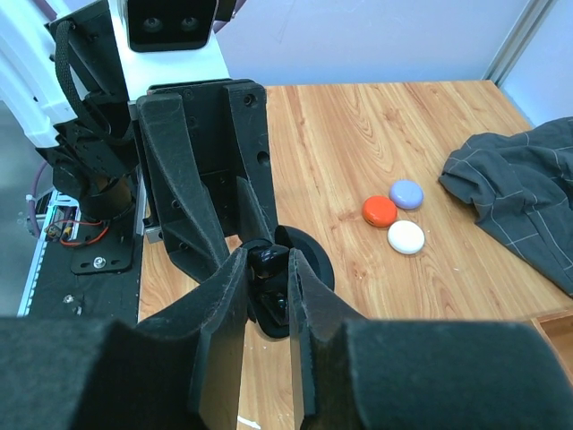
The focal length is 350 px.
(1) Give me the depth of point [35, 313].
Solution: ~38.6 cm
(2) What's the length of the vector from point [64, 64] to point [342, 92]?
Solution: ~53.4 cm
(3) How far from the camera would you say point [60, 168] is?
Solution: ~35.8 cm
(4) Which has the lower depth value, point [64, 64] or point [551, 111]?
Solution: point [64, 64]
